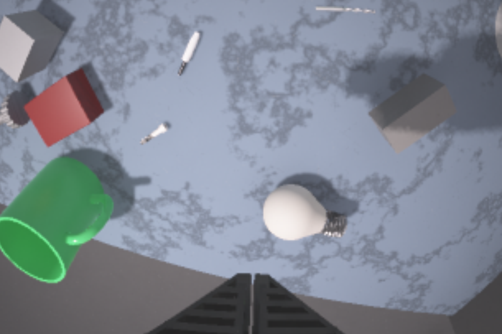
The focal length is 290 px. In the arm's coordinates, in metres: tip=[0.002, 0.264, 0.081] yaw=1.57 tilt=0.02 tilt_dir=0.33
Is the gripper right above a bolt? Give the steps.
Bolt: at (157, 132)
Where the gripper would land: (256, 116)
Offset right in the image ≈ -0.091 m
Offset up in the image ≈ -0.013 m
Image right, in the arm's axes = (cos(yaw), sin(yaw)) = (cos(1.57), sin(1.57)) = (0.001, 1.000)
Image up, in the arm's axes = (-sin(yaw), cos(yaw)) = (-1.000, 0.001)
Move = offset right × image right + offset up × image up = -0.091 × (0.001, 1.000) + (-0.013) × (-1.000, 0.001) = (0.013, -0.091) m
New position = tip + move = (0.002, 0.264) + (0.013, -0.091) = (0.015, 0.173) m
Length of the move = √(0.013² + (-0.091)²) = 0.092 m
Lined up (within 0.02 m)? 0.092 ≥ 0.02, so no
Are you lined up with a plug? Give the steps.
Plug: at (190, 51)
Where the gripper would land: (256, 116)
Offset right in the image ≈ -0.055 m
Offset up in the image ≈ 0.060 m
Image right, in the arm's axes = (cos(yaw), sin(yaw)) = (cos(1.57), sin(1.57)) = (0.001, 1.000)
Image up, in the arm's axes = (-sin(yaw), cos(yaw)) = (-1.000, 0.001)
Move = offset right × image right + offset up × image up = -0.055 × (0.001, 1.000) + 0.060 × (-1.000, 0.001) = (-0.060, -0.055) m
New position = tip + move = (0.002, 0.264) + (-0.060, -0.055) = (-0.058, 0.209) m
Length of the move = √((-0.060)² + (-0.055)²) = 0.081 m
Lined up (within 0.02 m)? 0.081 ≥ 0.02, so no
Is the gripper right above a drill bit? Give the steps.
Drill bit: at (341, 9)
Where the gripper would land: (256, 116)
Offset right in the image ≈ 0.064 m
Offset up in the image ≈ 0.100 m
Image right, in the arm's axes = (cos(yaw), sin(yaw)) = (cos(1.57), sin(1.57)) = (0.001, 1.000)
Image up, in the arm's axes = (-sin(yaw), cos(yaw)) = (-1.000, 0.001)
Move = offset right × image right + offset up × image up = 0.064 × (0.001, 1.000) + 0.100 × (-1.000, 0.001) = (-0.100, 0.064) m
New position = tip + move = (0.002, 0.264) + (-0.100, 0.064) = (-0.098, 0.328) m
Length of the move = √((-0.100)² + 0.064²) = 0.119 m
Lined up (within 0.02 m)? 0.119 ≥ 0.02, so no
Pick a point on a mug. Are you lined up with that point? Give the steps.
Mug: at (53, 218)
Where the gripper would land: (256, 116)
Offset right in the image ≈ -0.180 m
Offset up in the image ≈ -0.058 m
Image right, in the arm's axes = (cos(yaw), sin(yaw)) = (cos(1.57), sin(1.57)) = (0.001, 1.000)
Image up, in the arm's axes = (-sin(yaw), cos(yaw)) = (-1.000, 0.001)
Move = offset right × image right + offset up × image up = -0.180 × (0.001, 1.000) + (-0.058) × (-1.000, 0.001) = (0.058, -0.180) m
New position = tip + move = (0.002, 0.264) + (0.058, -0.180) = (0.060, 0.084) m
Length of the move = √(0.058² + (-0.180)²) = 0.189 m
Lined up (within 0.02 m)? 0.189 ≥ 0.02, so no
